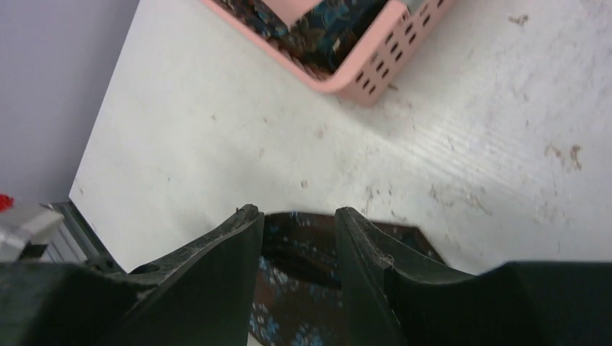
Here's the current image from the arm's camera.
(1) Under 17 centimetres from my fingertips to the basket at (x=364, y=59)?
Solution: yes
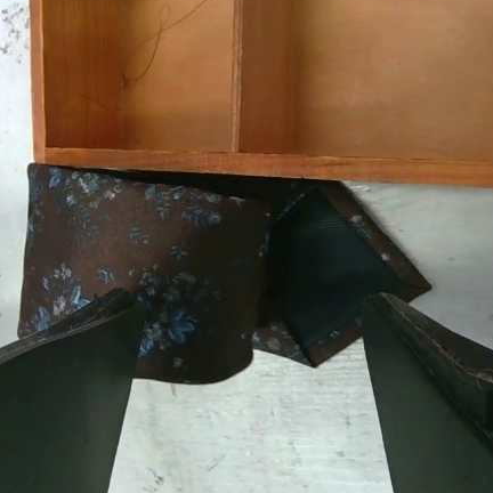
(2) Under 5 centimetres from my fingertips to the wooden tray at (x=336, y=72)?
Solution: no
